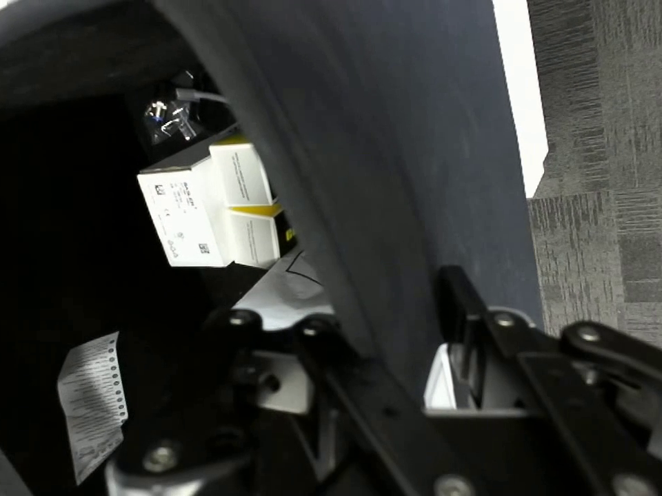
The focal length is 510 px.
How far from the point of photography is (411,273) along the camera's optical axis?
0.15 metres

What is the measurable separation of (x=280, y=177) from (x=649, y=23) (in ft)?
4.19

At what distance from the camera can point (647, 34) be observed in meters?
1.09

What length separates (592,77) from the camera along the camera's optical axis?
3.862 feet

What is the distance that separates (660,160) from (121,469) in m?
1.39

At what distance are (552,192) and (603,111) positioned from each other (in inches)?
9.13

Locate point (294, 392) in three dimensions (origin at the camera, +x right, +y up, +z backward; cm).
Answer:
(-0.8, -3.0, -10.6)

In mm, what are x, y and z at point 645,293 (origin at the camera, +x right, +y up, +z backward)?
(833, -122, -1340)

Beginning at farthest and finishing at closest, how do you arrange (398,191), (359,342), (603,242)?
1. (603,242)
2. (398,191)
3. (359,342)

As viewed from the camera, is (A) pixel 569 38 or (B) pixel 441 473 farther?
(A) pixel 569 38

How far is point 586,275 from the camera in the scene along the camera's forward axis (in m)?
1.39

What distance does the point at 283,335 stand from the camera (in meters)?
0.12

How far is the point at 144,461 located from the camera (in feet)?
0.27

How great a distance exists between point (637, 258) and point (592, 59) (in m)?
0.52

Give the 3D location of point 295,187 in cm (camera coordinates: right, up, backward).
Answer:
(-0.8, 1.4, -11.4)

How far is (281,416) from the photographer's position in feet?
0.32

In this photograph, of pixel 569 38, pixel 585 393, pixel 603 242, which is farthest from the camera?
pixel 603 242

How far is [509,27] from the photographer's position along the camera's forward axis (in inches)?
35.36

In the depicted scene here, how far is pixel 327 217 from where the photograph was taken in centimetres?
12.1

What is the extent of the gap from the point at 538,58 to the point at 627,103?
225mm

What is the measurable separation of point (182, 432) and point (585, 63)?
1.33m

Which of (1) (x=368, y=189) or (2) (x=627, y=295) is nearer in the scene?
(1) (x=368, y=189)
